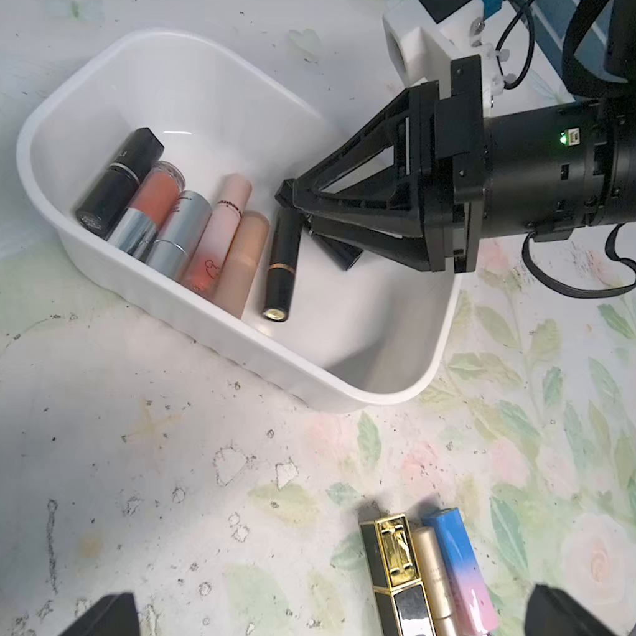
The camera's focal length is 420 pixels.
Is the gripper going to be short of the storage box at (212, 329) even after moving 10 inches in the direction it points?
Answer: No
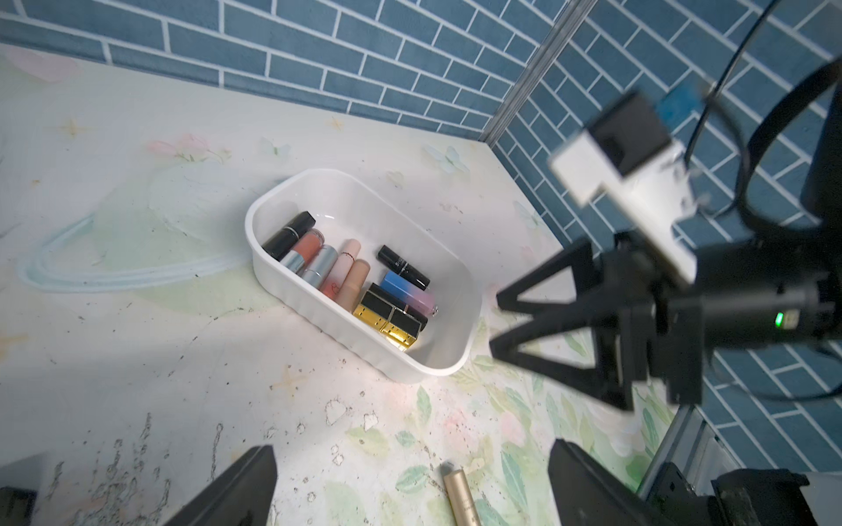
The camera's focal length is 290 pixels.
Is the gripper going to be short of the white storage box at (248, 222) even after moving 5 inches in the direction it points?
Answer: Yes
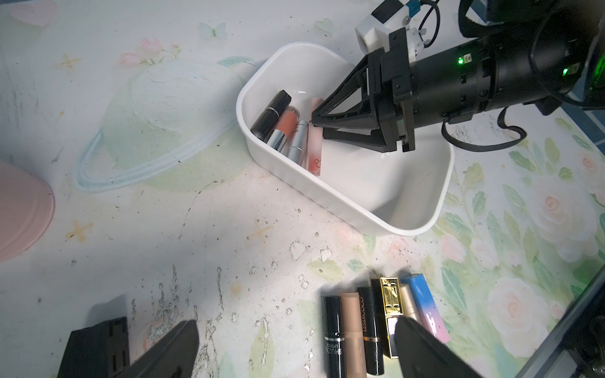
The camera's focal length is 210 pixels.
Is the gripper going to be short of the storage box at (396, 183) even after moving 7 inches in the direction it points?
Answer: Yes
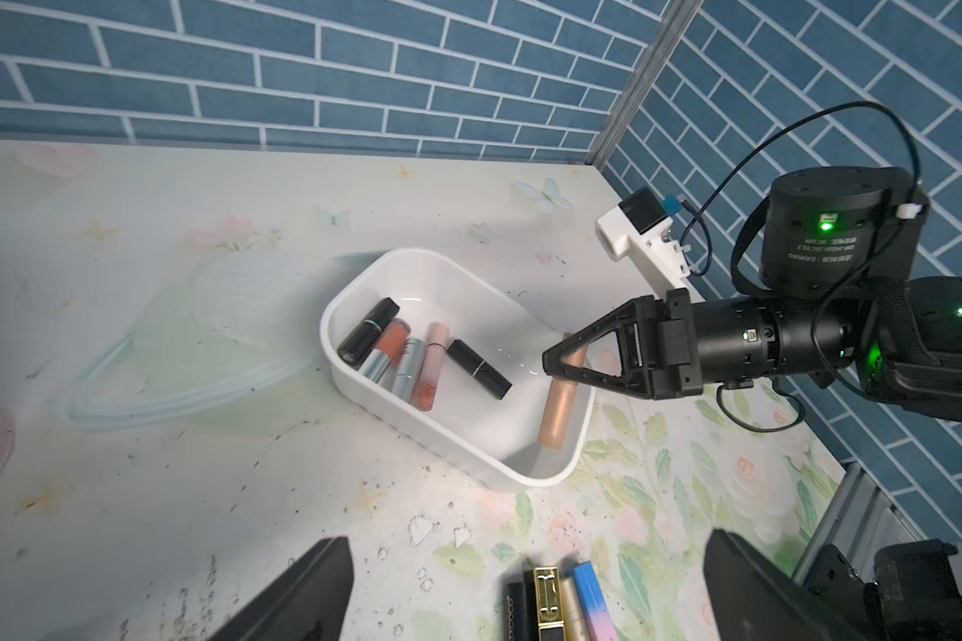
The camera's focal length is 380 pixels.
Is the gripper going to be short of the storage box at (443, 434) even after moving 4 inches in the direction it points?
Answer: Yes
